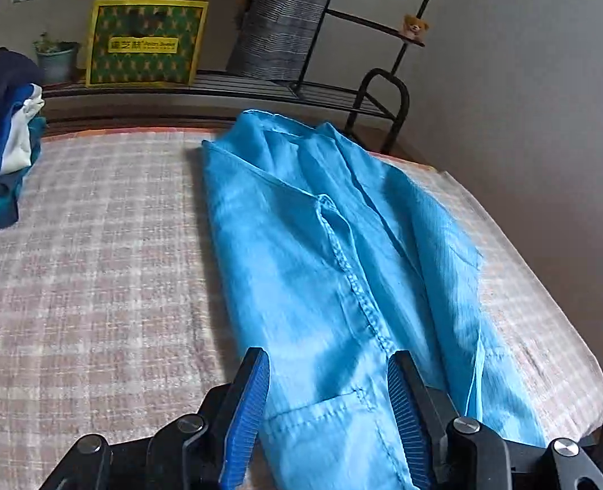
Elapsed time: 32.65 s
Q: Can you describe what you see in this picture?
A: A blue garment lies on a checked cover in front of two open gripper fingers, with a dark metal rack, a potted plant and a green and yellow patterned item behind it, and some folded fabric at the left.
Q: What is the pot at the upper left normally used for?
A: Growing a plant
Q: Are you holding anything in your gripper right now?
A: No, your gripper's jaws are open and not gripping anything.
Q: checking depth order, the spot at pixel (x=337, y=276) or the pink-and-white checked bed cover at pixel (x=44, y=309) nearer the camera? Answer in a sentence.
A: In the depth comparison of the spot at pixel (x=337, y=276) and the pink-and-white checked bed cover at pixel (x=44, y=309), the closer one is the pink-and-white checked bed cover.
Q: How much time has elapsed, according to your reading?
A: The elapsed time is 32.65 s.
